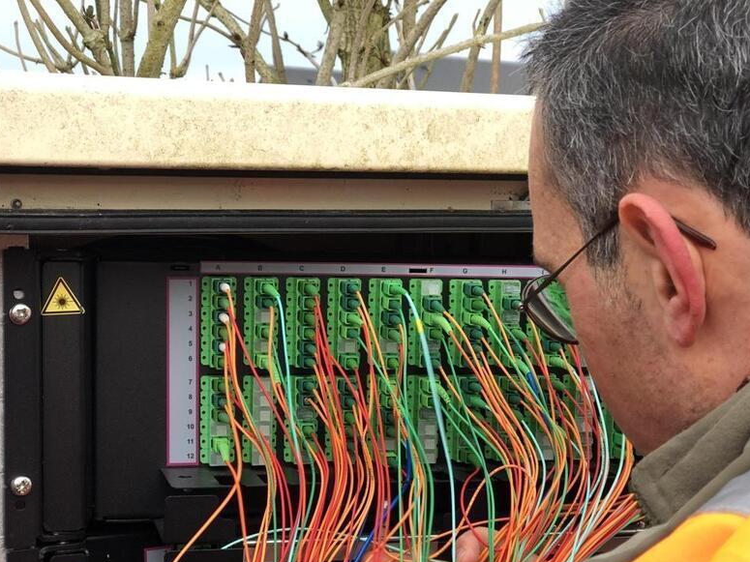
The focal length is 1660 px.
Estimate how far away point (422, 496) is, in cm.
141.4
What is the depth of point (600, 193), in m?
1.149
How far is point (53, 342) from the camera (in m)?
1.395
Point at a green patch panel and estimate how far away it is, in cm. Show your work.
Location: (354, 352)
Edge pixels: (202, 358), (559, 348)
Size in pixels = √((559 − 202)² + (358 − 348)²) = 357 px
True size ≈ 31.8 cm
Distance = focal length × true size ÷ size in pixels = 1660 × 31.8 ÷ 357 = 147.9 cm
